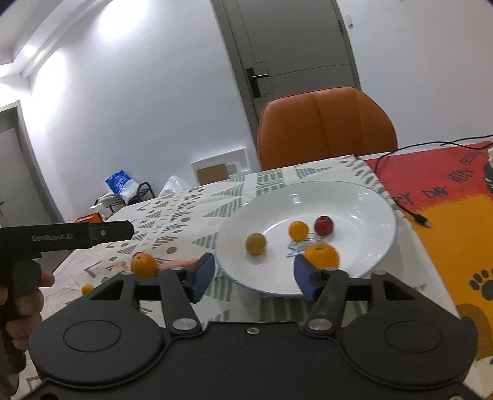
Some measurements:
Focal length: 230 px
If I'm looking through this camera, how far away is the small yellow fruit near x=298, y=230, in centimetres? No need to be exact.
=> 27 cm.
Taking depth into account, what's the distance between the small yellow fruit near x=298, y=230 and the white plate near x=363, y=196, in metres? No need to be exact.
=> 0.10 m.
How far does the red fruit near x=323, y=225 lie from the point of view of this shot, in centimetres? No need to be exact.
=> 27 cm.
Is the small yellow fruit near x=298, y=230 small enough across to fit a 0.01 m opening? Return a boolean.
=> False
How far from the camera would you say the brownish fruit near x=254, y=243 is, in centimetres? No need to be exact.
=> 27 cm.
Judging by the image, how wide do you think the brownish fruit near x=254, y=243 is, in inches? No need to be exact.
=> 1 in.
